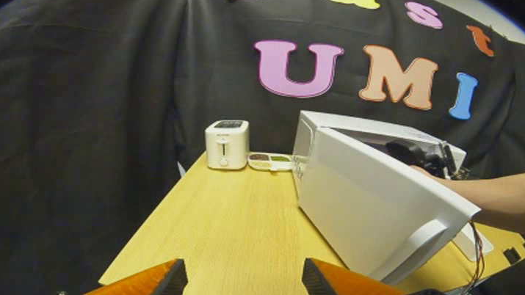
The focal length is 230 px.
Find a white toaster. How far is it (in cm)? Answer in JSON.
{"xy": [227, 144], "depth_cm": 68.9}
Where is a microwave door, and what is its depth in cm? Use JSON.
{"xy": [377, 202], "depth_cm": 27.2}
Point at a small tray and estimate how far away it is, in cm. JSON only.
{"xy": [270, 161], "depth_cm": 81.5}
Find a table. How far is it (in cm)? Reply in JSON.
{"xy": [230, 239], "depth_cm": 41.8}
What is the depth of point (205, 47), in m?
0.710
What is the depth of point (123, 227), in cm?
71.7
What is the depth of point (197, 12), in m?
0.631
